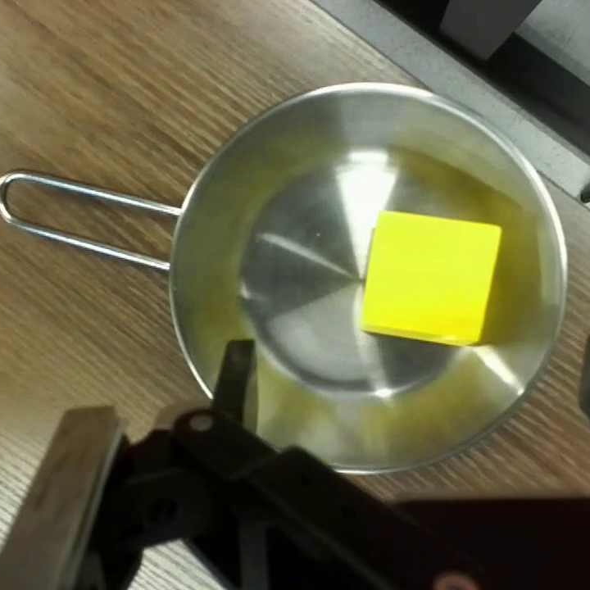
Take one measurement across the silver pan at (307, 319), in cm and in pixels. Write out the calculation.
Physical size ≈ 12.5 cm
Edge pixels: (192, 369), (428, 93)
Size in pixels = sqrt((428 - 192)^2 + (369 - 93)^2) = 363 px
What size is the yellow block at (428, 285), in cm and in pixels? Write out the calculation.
Physical size ≈ 4.4 cm
Edge pixels: (420, 340), (439, 217)
Size in pixels = sqrt((439 - 420)^2 + (340 - 217)^2) = 124 px
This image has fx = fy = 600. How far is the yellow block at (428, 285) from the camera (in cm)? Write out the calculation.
Depth = focal length * physical size / size in pixels = 600 * 4.4 / 124 = 21.3 cm
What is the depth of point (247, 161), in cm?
21.6
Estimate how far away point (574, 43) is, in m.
0.861
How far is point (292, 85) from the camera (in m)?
0.223
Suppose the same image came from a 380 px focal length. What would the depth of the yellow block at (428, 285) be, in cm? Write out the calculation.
Depth = focal length * physical size / size in pixels = 380 * 4.4 / 124 = 13.5 cm
